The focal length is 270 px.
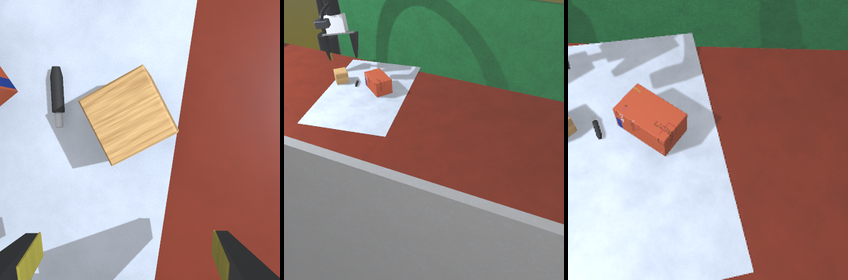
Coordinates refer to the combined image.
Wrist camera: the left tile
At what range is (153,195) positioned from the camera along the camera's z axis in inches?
7.70

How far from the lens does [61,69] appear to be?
0.200m

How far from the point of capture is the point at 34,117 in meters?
0.206

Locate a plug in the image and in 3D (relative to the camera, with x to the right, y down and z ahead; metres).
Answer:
[57,95], at (-0.057, -0.031, 0.194)

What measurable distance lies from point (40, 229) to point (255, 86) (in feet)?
0.617

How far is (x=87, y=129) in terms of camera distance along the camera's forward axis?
20.0 centimetres

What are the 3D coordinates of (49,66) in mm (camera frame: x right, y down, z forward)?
(-66, -53, 202)

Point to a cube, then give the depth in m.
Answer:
(128, 115), 0.152 m

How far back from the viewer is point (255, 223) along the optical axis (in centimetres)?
18.6

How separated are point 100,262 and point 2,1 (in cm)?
20.6

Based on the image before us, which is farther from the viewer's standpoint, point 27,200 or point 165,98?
point 27,200

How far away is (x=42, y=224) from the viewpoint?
0.211m

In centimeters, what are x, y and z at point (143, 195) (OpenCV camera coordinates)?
(0.3, 4.0, 19.7)

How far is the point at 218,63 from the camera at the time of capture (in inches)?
7.22

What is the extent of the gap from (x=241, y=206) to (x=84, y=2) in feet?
0.592

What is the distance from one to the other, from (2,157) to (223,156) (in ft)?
0.539

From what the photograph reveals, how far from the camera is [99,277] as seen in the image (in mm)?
206
